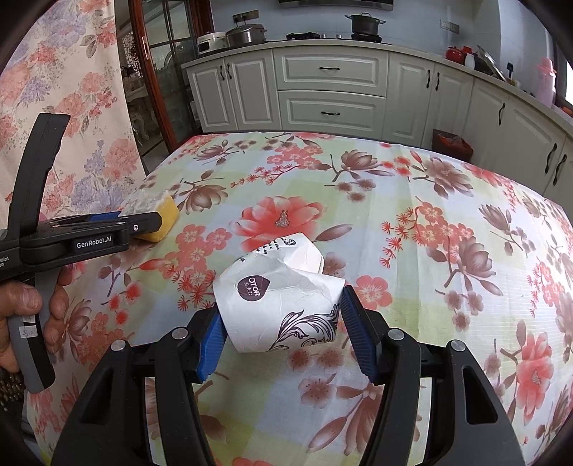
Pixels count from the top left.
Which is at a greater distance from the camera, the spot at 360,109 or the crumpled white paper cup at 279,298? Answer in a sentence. Of the spot at 360,109 and the crumpled white paper cup at 279,298, the camera is farther from the spot at 360,109.
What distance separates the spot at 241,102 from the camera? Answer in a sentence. The spot at 241,102 lies at roughly 1429 mm from the camera.
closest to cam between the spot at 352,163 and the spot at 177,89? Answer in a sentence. In this photo, of the spot at 352,163 and the spot at 177,89, the one closer to the camera is the spot at 352,163.
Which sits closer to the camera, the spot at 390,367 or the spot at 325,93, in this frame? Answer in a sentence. From the camera's viewpoint, the closer of the spot at 390,367 and the spot at 325,93 is the spot at 390,367.
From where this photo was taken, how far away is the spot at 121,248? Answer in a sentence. From where the picture was taken, the spot at 121,248 is about 123 mm away.
